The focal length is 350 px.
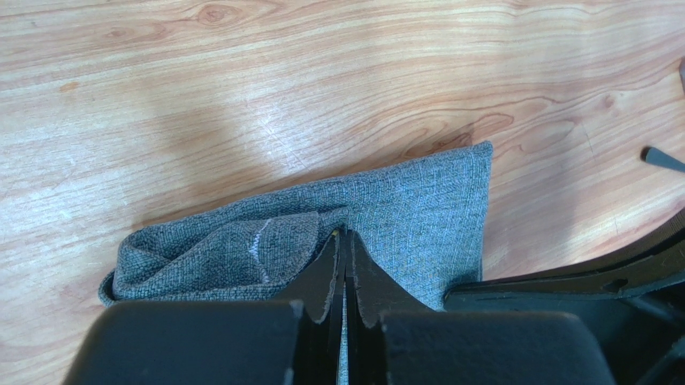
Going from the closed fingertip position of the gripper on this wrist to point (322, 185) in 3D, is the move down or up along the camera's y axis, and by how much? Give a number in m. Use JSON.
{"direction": "up", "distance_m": 0.023}

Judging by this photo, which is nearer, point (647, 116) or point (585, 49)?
point (585, 49)

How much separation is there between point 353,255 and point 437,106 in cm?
8.7

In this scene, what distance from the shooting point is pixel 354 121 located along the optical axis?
146 millimetres

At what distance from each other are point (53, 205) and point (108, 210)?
0.015 meters

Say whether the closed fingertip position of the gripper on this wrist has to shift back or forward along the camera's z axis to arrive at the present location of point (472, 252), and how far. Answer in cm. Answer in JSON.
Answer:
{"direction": "forward", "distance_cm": 3.5}

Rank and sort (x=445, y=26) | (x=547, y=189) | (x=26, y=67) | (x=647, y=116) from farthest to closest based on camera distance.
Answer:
(x=647, y=116) → (x=547, y=189) → (x=445, y=26) → (x=26, y=67)

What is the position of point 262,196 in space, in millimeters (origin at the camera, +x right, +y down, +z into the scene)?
(-33, 0, 134)

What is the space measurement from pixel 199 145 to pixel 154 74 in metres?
0.026

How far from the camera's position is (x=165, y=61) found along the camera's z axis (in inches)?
4.40

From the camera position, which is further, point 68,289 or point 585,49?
point 585,49

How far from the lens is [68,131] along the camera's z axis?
10.7 cm

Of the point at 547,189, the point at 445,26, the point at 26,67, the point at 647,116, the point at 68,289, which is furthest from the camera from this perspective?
the point at 647,116

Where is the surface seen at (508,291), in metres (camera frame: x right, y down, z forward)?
(0.078, 0.046, 0.167)

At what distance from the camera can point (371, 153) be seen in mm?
154

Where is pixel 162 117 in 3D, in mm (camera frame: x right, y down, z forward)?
(-62, -26, 116)

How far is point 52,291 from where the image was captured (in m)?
0.118

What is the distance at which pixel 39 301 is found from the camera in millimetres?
117

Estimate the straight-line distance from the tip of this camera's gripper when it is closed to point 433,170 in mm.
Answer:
49

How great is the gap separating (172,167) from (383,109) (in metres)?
0.087

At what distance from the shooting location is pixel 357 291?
8.4cm

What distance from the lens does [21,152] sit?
103 mm

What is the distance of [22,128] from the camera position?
10.2cm

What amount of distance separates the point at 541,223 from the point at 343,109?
15.8cm

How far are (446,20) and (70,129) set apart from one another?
0.482 feet

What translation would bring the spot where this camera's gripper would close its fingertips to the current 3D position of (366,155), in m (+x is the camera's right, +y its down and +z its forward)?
(0.009, -0.037, 0.004)

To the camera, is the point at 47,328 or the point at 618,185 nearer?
the point at 47,328
